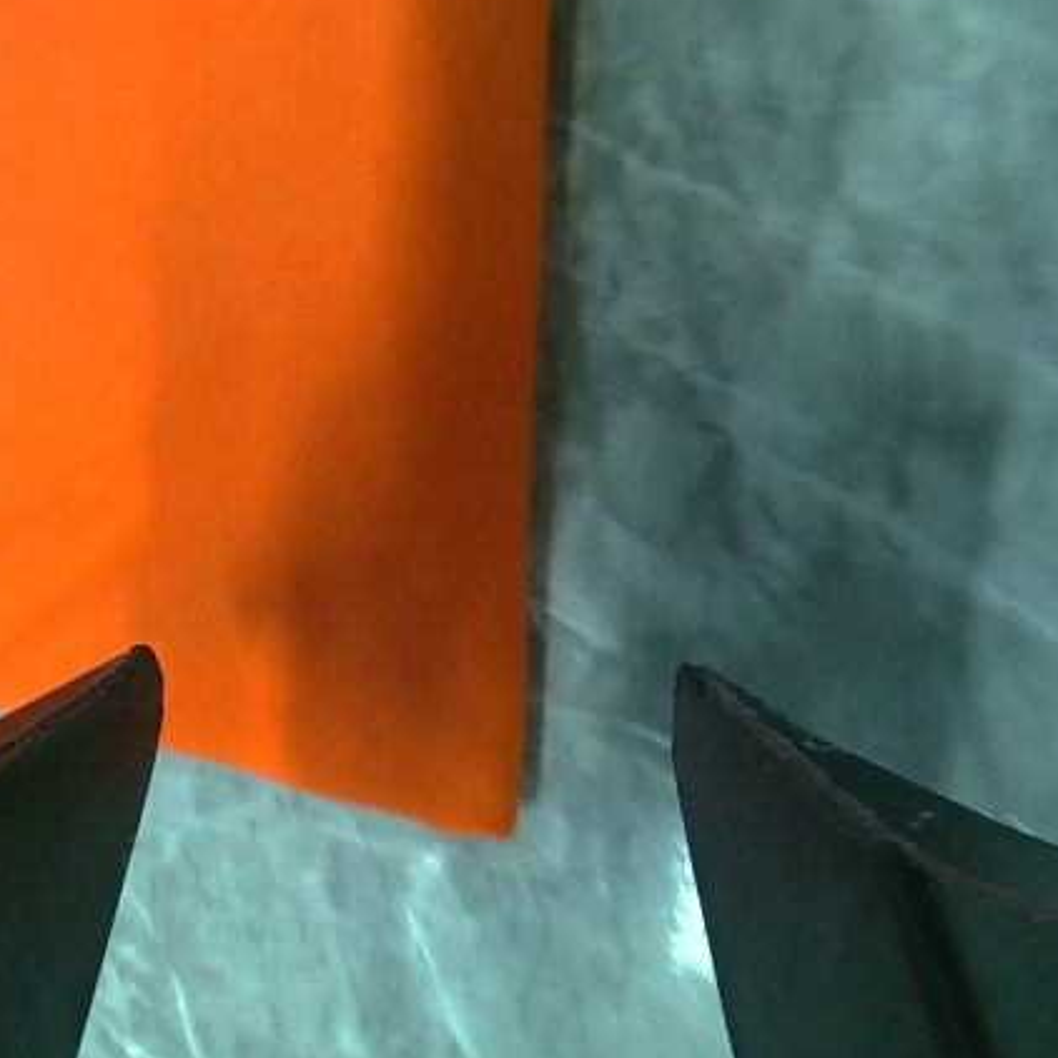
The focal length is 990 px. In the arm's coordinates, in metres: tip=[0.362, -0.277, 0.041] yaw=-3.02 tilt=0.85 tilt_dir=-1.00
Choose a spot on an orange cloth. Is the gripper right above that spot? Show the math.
Orange cloth: at (96, 292)
Spot straight below the gripper: (475, 656)
Error right in the image ~ -0.074 m
Error up in the image ~ 0.063 m
Image right, in the arm's axes = (cos(yaw), sin(yaw)) = (cos(-3.02), sin(-3.02)) = (-0.993, -0.121)
Image up, in the arm's axes = (-sin(yaw), cos(yaw)) = (0.121, -0.993)
Move = error right * image right + error up * image up = -0.074 * (-0.993, -0.121) + 0.063 * (0.121, -0.993) = (0.081, -0.054) m
Goal = tip + move = (0.362, -0.277) + (0.081, -0.054) = (0.443, -0.331) m
Length of the move = sqrt(0.081**2 + (-0.054)**2) = 0.097 m
Lined up (within 0.02 m)? 0.097 >= 0.02, so no
